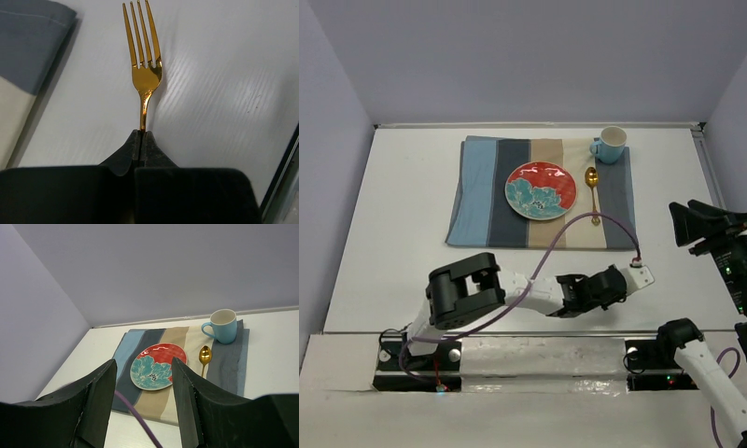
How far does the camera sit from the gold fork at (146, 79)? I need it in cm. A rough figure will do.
Close to 15 centimeters.

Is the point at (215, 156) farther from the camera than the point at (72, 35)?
no

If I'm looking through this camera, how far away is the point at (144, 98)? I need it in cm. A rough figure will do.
Close to 15 centimeters.

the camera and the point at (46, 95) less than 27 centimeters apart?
yes

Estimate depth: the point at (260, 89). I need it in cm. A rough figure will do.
The point at (260, 89) sits about 15 centimeters away.

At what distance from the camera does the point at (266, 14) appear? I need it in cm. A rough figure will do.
Approximately 16 centimeters.

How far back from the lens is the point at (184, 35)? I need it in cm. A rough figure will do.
Estimated at 17 centimeters.

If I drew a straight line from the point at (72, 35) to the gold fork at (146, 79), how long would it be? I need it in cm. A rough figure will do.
Roughly 10 centimeters in a straight line.

